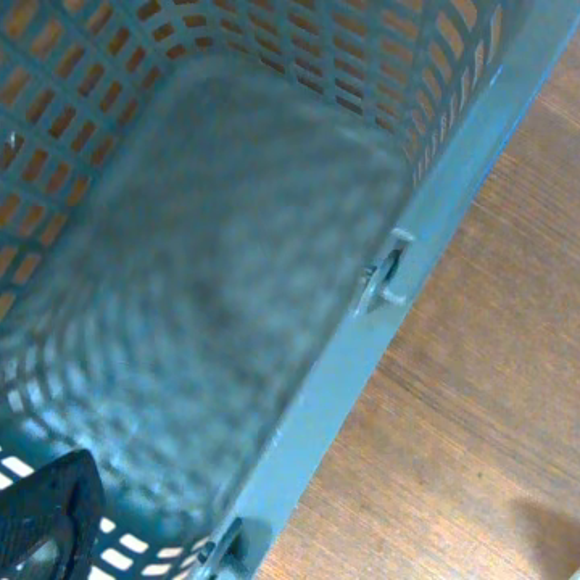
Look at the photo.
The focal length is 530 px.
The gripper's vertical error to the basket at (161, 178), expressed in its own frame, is 32 mm down.
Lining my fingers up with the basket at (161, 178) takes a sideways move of 165 mm to the left.
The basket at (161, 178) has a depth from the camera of 425 mm.
